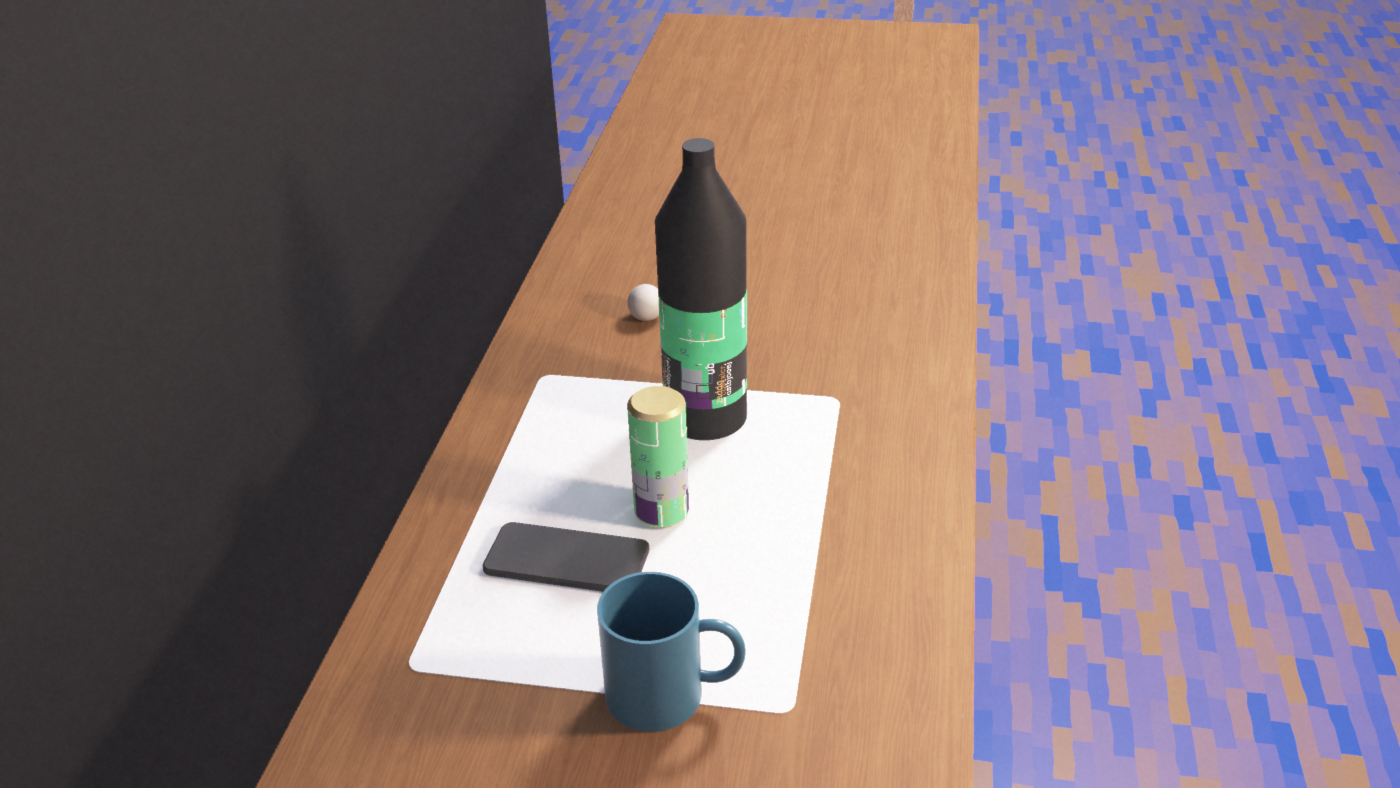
Need to know the nearer one: the mug at pixel (661, 667) or the phone at pixel (564, 556). Tell me briefly.

Going with the mug.

Compute the depth of the ball at pixel (644, 302) in camera coordinates. Answer in a sentence.

It's roughly 157 cm from the lens.

How far away from the viewer does the bottle at pixel (703, 295) sit? Tell me briefly.

130 cm, roughly.

From the ball at pixel (644, 302), how far is pixel (711, 292)? Tell me briefly.

Looks like 28 cm.

Along the viewing direction, how far away is pixel (659, 403)? Answer in a sentence.

The depth is 123 cm.

Compute the depth of pixel (645, 280) in camera coordinates. Tell me briefly.

Approximately 167 cm.

